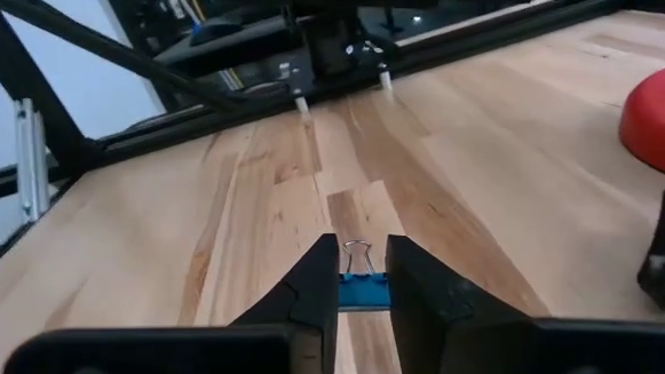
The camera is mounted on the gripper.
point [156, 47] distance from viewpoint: 116.8 inches
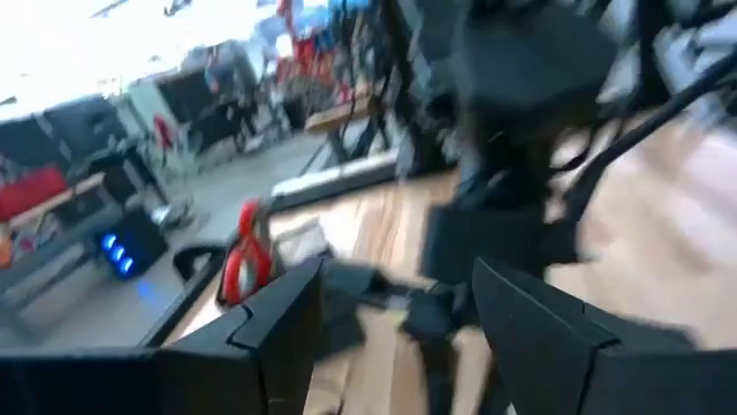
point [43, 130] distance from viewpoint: 132.5 inches
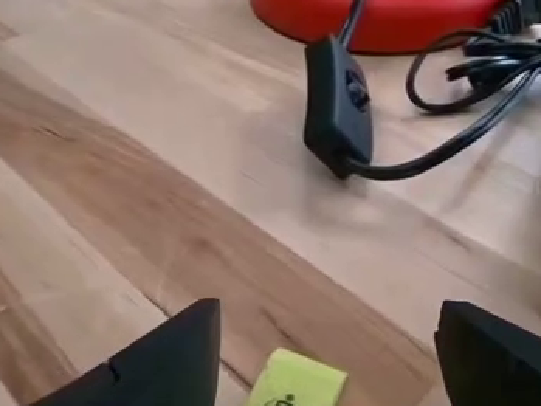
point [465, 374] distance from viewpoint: 3.5 inches
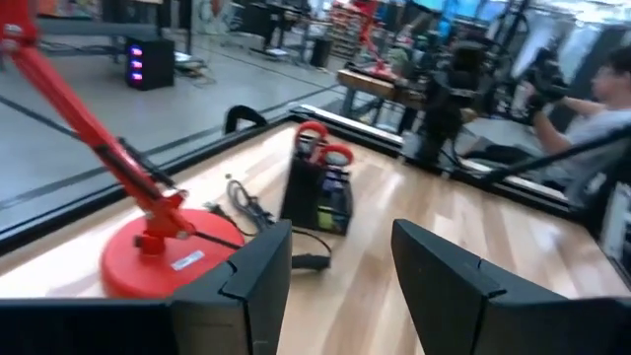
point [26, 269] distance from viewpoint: 12.1 inches
